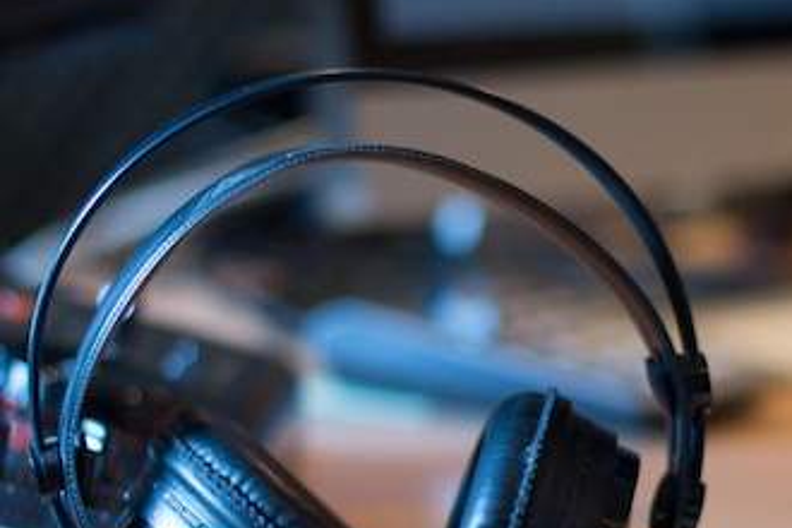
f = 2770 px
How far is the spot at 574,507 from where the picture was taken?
71.0 cm.
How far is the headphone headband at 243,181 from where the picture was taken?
68.9 cm.
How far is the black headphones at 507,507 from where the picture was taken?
70.6 cm.
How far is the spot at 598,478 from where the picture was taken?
71.9 cm.
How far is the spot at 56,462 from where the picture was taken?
72.3 cm.
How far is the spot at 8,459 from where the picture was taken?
80.9 cm.
